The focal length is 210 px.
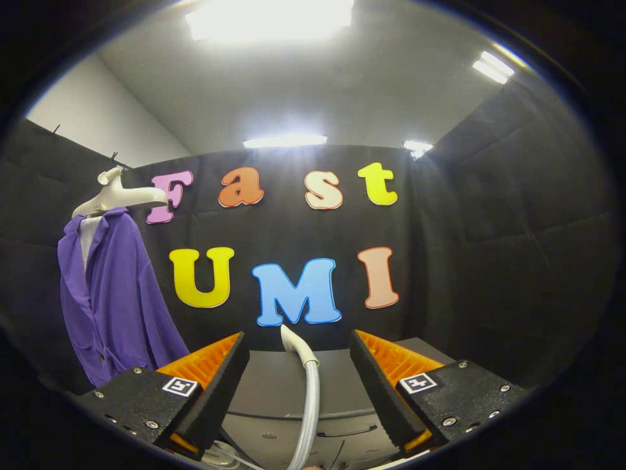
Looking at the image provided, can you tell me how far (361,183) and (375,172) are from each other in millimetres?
107

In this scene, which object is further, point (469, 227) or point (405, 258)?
point (405, 258)

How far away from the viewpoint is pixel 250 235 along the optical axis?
90.9 centimetres

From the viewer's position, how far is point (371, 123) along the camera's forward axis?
8.018ft

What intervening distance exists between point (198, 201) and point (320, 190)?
0.60m

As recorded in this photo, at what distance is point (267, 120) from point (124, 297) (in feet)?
9.34

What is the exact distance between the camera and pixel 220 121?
2.28 meters

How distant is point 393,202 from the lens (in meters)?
0.93

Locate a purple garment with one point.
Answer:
(111,307)

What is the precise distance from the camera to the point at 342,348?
764 millimetres

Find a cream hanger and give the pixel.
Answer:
[118,195]

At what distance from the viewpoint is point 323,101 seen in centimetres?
205.2

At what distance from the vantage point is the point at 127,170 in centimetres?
94.5

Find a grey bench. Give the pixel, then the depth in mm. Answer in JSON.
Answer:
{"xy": [278, 385], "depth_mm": 333}

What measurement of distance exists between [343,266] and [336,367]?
507 millimetres

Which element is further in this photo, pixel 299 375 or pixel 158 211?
pixel 158 211

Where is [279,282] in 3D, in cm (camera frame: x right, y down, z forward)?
(-13.6, 22.5, 84.7)

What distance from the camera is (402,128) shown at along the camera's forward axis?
8.065 feet

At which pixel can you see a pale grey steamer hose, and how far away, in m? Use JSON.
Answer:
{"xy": [308, 399], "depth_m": 0.249}

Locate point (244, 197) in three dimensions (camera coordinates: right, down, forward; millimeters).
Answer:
(-321, -207, 967)

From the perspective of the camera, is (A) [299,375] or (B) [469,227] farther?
(B) [469,227]
